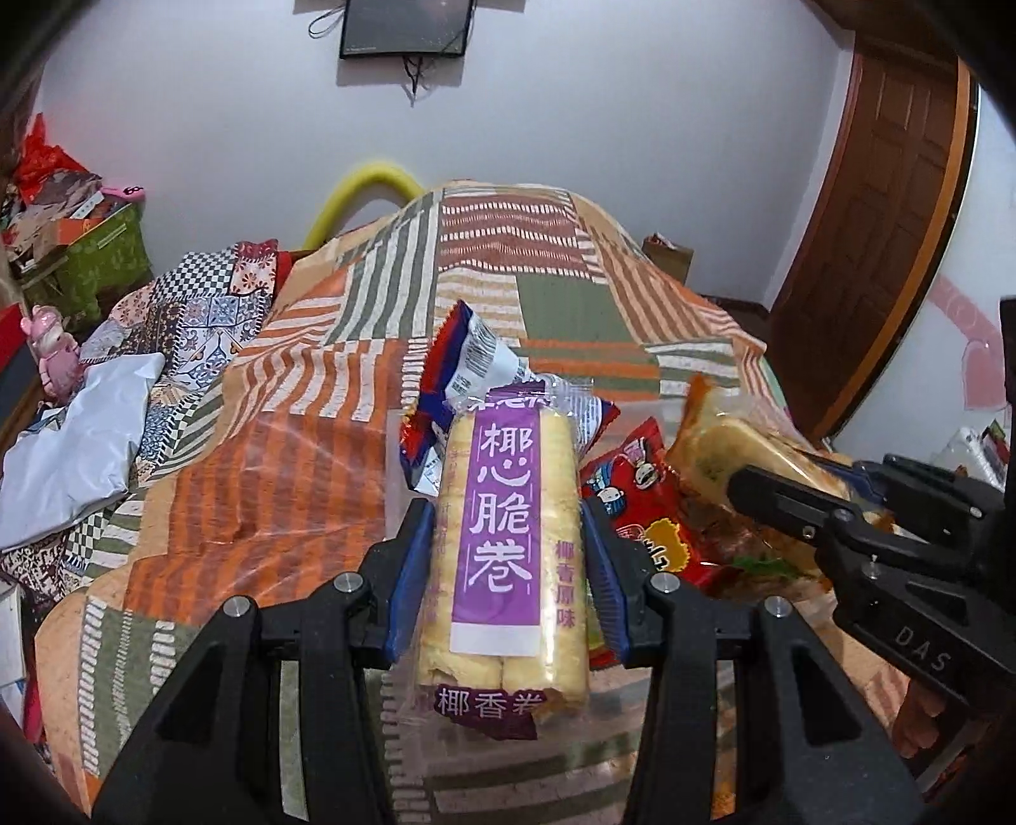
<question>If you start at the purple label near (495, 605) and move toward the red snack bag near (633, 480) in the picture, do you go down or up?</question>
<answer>Up.</answer>
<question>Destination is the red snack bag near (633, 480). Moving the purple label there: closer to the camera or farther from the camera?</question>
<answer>Farther.</answer>
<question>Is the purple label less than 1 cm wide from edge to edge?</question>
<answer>No.</answer>
